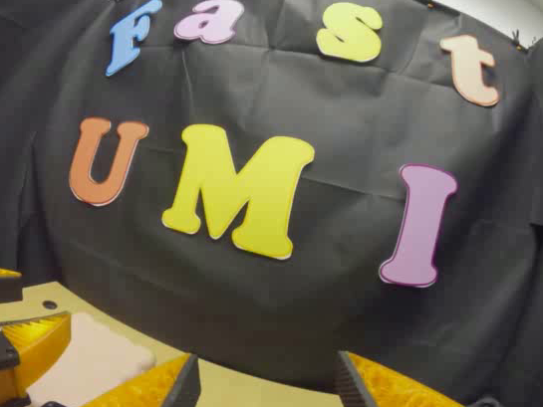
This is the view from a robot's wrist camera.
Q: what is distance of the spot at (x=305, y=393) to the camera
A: That's 0.698 m.
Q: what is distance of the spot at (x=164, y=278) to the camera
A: That's 0.825 m.
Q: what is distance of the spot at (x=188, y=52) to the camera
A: That's 0.868 m.
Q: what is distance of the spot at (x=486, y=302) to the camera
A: That's 0.673 m.
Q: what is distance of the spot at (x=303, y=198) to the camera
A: That's 0.766 m.
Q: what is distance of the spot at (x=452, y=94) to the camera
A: That's 0.742 m.
